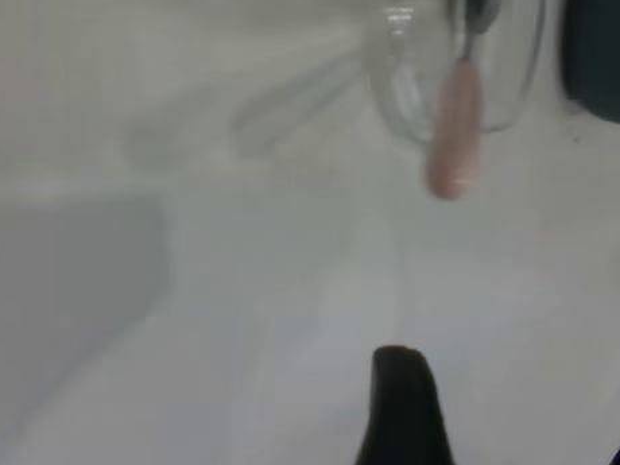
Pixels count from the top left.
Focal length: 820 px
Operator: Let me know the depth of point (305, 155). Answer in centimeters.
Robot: 21.6 centimeters.
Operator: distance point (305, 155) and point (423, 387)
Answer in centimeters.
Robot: 11.3 centimeters.
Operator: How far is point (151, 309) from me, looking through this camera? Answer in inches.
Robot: 6.9 inches.
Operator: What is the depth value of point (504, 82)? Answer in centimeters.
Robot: 32.7 centimeters.
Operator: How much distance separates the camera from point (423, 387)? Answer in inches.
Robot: 4.4 inches.
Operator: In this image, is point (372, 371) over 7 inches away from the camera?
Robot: Yes.
